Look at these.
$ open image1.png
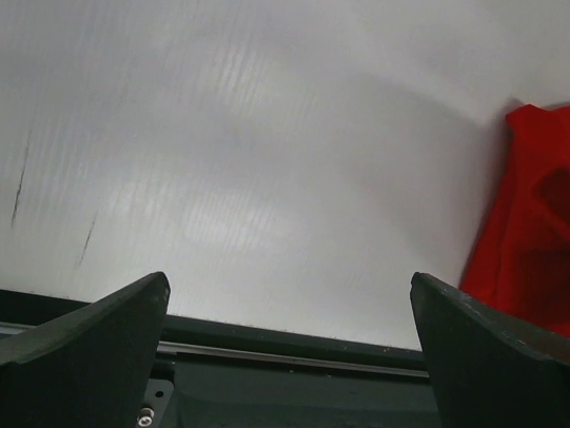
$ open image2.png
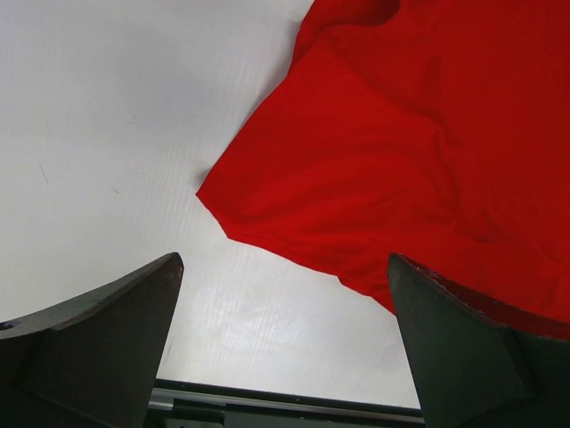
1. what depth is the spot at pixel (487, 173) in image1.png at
roughly 0.330 m
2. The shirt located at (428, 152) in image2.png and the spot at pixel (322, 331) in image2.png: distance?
roughly 0.217 m
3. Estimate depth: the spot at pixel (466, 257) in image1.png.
roughly 0.361 m
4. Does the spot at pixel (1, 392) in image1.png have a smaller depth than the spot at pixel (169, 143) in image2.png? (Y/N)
Y
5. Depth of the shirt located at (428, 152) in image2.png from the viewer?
roughly 0.320 m
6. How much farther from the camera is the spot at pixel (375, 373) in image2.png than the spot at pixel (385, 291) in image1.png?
0.081 m
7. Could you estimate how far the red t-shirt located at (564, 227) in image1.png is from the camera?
roughly 0.300 m
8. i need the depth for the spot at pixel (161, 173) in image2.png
roughly 0.300 m
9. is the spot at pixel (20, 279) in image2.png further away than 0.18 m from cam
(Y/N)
Y
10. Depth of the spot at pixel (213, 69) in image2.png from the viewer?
roughly 0.271 m
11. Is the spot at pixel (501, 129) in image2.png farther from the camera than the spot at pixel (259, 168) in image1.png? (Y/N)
Y
